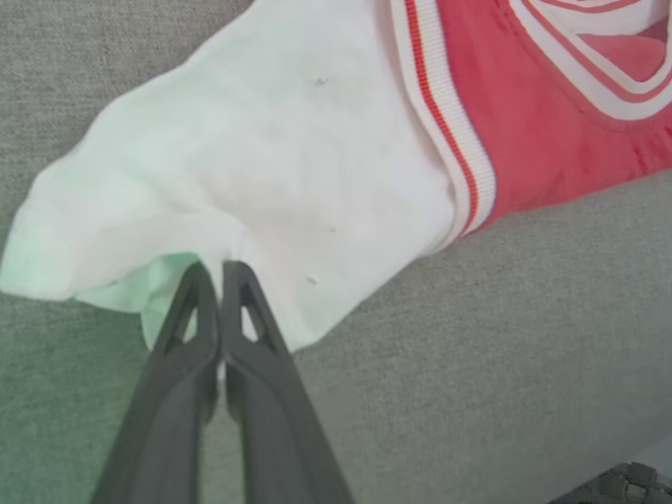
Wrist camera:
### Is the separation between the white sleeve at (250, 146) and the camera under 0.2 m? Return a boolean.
True

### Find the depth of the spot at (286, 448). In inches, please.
2.6 in.

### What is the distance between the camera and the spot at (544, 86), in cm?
17.7 cm.

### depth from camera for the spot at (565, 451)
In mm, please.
184 mm.

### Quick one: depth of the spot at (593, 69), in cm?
19.5 cm.

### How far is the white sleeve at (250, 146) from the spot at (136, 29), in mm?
50 mm.

